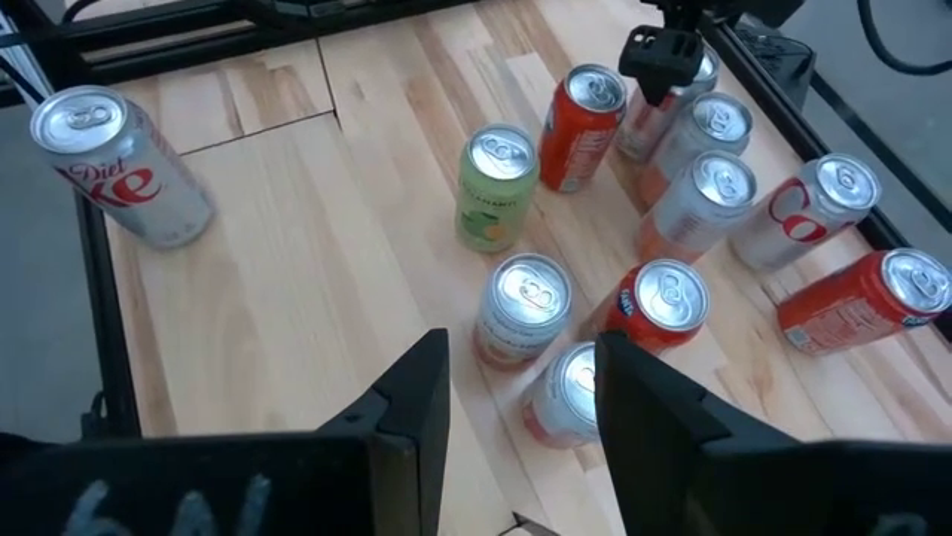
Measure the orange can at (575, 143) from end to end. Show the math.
Real span ≈ 13.0 cm
Edges: (558, 191), (602, 67)
Apparent span = √((602 - 558)² + (191 - 67)²) = 132 px
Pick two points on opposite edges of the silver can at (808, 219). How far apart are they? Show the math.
Real span ≈ 6.1 cm
Edges: (785, 181), (821, 241)
Apparent span = √((821 - 785)² + (241 - 181)²) = 70 px
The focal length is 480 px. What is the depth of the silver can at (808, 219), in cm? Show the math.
Distance from the camera = focal length × real span / apparent span = 480 × 6.1 / 70 = 41.8 cm
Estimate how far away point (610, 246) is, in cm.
49.2
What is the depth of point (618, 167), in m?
0.53
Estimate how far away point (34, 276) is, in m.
1.28
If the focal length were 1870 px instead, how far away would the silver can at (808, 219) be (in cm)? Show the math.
Distance from the camera = focal length × real span / apparent span = 1870 × 6.1 / 70 = 163.0 cm
